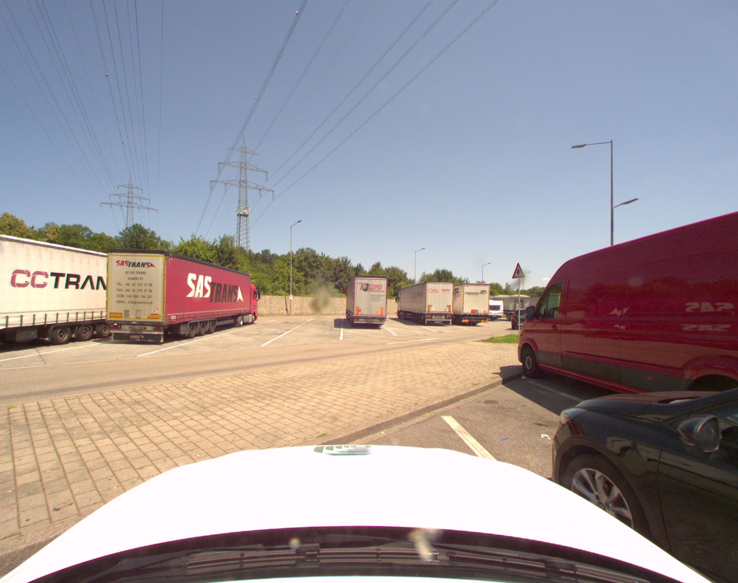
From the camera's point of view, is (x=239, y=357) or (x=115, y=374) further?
(x=239, y=357)

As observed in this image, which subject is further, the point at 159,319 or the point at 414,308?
the point at 414,308

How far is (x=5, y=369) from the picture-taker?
8.80 metres

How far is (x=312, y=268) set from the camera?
57019 millimetres

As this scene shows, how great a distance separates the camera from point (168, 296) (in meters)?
14.7

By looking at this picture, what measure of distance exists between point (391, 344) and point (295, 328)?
38.5 ft

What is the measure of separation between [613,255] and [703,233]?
1478mm

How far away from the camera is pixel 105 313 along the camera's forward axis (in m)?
13.8

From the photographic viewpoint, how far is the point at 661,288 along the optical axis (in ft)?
15.9

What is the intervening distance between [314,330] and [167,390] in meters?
18.6

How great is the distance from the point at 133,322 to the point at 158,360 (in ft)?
16.8

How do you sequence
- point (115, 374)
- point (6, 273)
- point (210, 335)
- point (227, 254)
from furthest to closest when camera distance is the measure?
point (227, 254) → point (210, 335) → point (6, 273) → point (115, 374)

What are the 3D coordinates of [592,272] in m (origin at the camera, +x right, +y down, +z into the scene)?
(3.68, -0.30, 6.31)

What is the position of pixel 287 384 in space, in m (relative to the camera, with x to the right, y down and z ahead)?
(-1.58, 1.75, 6.53)

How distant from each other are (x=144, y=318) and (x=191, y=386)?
34.0 ft

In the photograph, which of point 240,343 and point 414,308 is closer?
point 240,343

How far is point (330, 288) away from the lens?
57.5 meters

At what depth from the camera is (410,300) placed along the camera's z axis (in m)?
39.6

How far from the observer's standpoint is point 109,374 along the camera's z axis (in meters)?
7.95

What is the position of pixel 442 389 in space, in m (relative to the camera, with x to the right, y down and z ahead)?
(1.30, 1.77, 6.47)

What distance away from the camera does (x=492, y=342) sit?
597 inches

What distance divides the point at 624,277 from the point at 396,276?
6648cm

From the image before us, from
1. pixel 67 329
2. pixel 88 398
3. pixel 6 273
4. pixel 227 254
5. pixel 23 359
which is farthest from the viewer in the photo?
pixel 227 254
